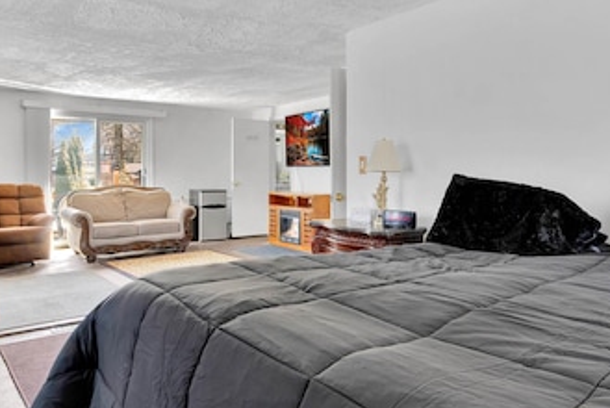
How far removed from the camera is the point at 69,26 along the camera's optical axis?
393 centimetres

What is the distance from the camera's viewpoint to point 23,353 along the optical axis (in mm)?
3214

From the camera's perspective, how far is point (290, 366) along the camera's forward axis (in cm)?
97

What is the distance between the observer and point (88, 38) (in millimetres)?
4234

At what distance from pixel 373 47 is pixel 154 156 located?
5.19m

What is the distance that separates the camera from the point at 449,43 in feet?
10.6

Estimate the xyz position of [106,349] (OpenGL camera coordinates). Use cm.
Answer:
(-60, -44, -163)

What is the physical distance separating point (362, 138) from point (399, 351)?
3174mm

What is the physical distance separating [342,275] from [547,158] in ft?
5.62

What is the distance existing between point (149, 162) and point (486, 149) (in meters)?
6.24

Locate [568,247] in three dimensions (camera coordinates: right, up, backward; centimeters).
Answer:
(121, -19, -225)

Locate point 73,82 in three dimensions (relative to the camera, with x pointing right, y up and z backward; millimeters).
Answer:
(-2781, 1494, -6285)

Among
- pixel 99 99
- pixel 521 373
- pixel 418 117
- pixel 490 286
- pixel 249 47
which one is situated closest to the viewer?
pixel 521 373

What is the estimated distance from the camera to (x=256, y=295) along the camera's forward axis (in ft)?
4.54

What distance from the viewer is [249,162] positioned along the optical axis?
27.9ft

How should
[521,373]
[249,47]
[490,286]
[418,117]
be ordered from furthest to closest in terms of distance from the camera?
[249,47]
[418,117]
[490,286]
[521,373]

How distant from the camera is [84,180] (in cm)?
789

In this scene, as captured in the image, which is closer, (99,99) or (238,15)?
(238,15)

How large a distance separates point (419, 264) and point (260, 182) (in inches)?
268

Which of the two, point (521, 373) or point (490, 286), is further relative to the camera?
point (490, 286)

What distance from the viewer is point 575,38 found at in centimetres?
255

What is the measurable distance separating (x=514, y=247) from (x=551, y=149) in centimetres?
76

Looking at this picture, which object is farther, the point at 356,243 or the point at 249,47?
the point at 249,47
